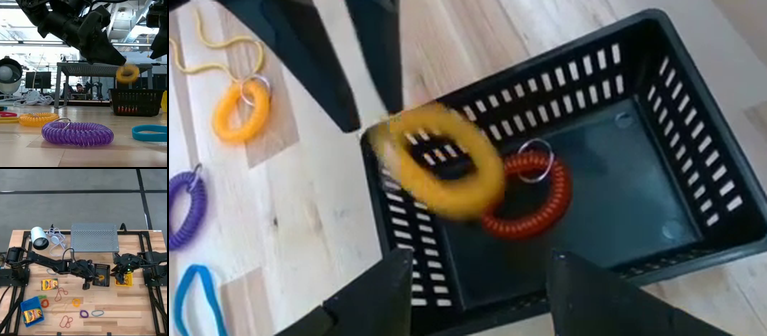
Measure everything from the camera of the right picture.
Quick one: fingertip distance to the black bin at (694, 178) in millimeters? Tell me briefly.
Something like 154 millimeters.
